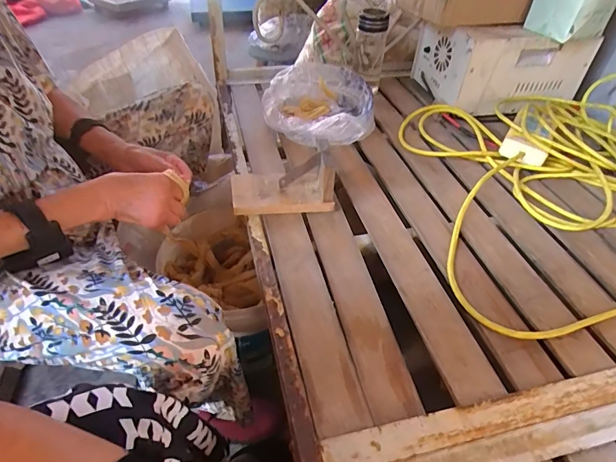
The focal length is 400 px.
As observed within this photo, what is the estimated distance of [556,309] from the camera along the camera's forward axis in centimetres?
52.2

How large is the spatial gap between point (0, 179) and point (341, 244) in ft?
1.401

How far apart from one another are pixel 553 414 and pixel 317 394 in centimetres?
24.7

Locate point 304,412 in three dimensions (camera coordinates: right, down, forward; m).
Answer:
(-0.004, 0.187, 0.414)

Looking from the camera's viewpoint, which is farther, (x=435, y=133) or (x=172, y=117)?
(x=435, y=133)

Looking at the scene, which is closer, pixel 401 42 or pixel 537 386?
pixel 537 386

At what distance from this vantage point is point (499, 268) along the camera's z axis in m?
0.577

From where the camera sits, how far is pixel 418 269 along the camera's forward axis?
1.850 ft

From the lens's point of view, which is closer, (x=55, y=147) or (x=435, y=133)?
(x=55, y=147)

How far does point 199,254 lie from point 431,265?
392mm

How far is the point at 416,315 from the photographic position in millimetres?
517

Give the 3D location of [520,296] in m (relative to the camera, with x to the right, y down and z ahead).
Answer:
(0.283, 0.088, 0.537)

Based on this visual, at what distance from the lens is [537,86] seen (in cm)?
86.7

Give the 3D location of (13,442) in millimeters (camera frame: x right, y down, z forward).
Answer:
(-182, 131, 249)

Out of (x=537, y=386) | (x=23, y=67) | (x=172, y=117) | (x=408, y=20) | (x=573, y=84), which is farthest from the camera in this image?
(x=408, y=20)

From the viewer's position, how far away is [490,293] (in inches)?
21.07

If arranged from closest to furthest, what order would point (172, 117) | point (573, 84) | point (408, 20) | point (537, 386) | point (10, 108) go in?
1. point (537, 386)
2. point (10, 108)
3. point (172, 117)
4. point (573, 84)
5. point (408, 20)

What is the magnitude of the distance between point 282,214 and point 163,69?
60.5 cm

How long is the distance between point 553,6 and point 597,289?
22.38 inches

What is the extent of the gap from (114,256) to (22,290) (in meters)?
0.102

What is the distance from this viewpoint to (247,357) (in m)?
0.716

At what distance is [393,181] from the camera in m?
0.731

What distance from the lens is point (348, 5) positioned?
3.455 ft
